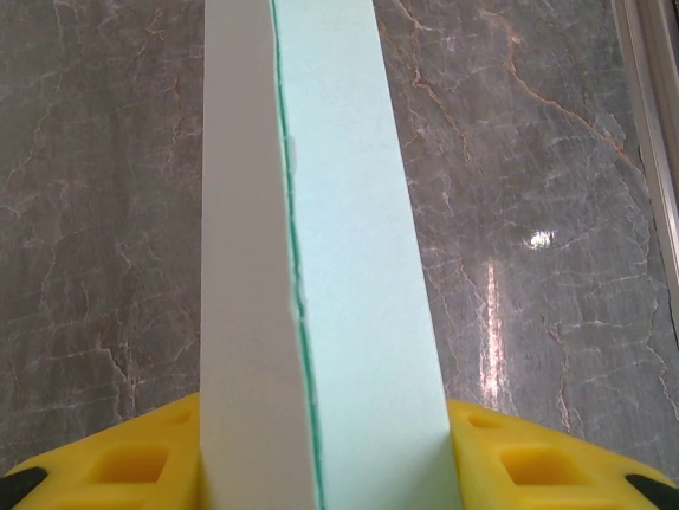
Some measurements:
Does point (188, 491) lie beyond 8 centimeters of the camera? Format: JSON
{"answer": false}
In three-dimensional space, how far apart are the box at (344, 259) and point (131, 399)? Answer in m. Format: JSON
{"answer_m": 0.164}
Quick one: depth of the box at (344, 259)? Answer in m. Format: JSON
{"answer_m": 0.078}
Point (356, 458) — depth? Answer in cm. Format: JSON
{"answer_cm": 6.5}
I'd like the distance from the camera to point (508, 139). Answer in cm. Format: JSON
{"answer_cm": 27.7}
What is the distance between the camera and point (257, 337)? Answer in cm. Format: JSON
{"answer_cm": 7.2}
